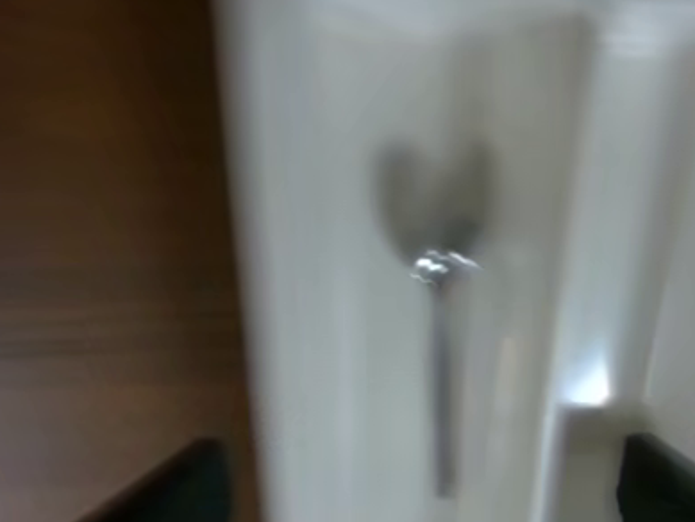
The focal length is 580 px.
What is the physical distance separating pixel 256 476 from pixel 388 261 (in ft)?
0.349

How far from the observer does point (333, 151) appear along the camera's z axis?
196 millimetres

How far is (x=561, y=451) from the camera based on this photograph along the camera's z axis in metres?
0.243

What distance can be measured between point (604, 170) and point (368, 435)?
0.457 ft

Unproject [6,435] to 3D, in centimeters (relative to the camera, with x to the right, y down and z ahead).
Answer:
(-12.2, 6.3, 22.9)

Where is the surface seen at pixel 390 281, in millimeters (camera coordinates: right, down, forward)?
(16, 8, 214)

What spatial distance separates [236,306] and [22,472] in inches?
4.11

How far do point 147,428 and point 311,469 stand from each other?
3.00 inches

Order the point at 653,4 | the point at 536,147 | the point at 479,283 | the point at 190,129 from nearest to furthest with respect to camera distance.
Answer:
the point at 653,4 → the point at 536,147 → the point at 190,129 → the point at 479,283

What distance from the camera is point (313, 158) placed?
0.196 m

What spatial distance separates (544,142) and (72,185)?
0.149 metres

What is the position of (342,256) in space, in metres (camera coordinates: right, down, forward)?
(-0.001, -0.002, 0.210)

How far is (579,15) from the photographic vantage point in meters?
0.143

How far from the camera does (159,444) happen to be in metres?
0.235

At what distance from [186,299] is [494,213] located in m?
0.112

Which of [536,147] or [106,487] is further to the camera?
[106,487]

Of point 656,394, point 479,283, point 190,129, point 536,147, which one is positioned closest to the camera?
point 536,147

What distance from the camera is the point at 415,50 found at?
184mm

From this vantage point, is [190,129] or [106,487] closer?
[190,129]

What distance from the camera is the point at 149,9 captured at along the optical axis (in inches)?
7.13

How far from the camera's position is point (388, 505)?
0.826ft

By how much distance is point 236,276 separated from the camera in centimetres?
21.2
